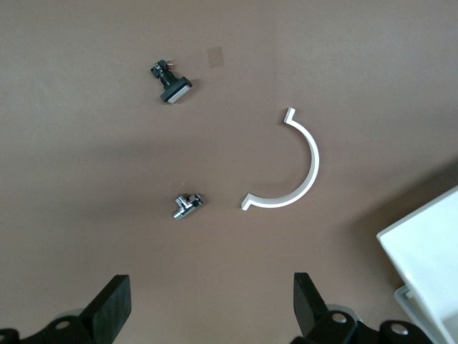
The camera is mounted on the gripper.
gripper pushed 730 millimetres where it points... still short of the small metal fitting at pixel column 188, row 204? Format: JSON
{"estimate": false}

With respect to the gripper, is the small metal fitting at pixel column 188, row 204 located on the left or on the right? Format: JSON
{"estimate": "left"}

